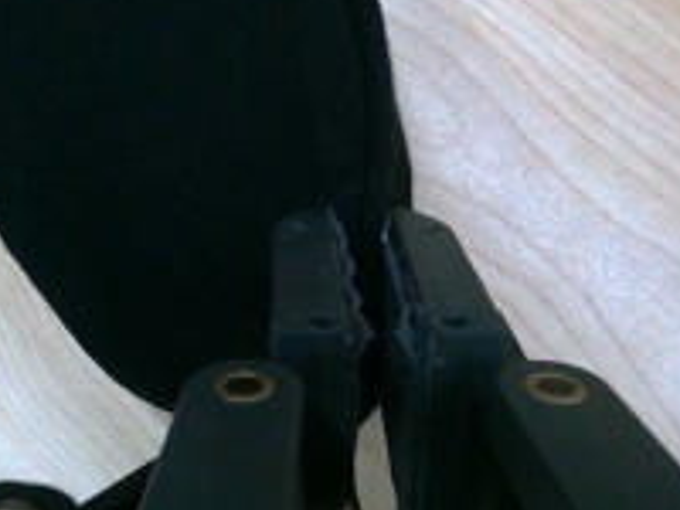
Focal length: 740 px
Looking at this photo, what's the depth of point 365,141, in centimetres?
Looks like 11.0 centimetres.
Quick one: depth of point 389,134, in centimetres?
About 11.4 centimetres.
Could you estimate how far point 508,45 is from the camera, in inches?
Depth: 5.3 inches.
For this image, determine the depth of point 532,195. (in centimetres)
Looks like 13.1 centimetres.
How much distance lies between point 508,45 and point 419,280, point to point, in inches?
Somewhere around 2.8 inches.
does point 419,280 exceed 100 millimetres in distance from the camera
no
